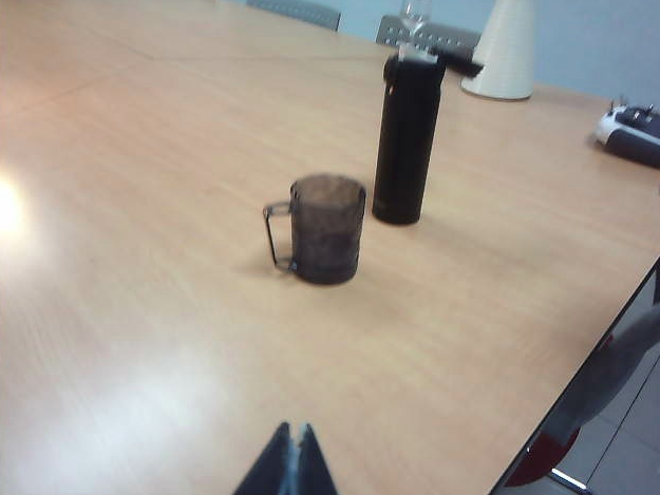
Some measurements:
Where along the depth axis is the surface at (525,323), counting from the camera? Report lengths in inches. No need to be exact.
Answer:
approximately 18 inches
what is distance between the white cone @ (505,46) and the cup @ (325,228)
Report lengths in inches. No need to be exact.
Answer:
approximately 33 inches
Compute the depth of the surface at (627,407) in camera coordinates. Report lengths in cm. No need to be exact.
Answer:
approximately 133 centimeters
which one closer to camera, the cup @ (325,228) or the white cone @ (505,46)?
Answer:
the cup
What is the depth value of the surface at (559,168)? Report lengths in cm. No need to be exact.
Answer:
approximately 79 centimeters
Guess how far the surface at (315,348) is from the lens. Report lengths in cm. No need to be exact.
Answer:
approximately 43 centimeters
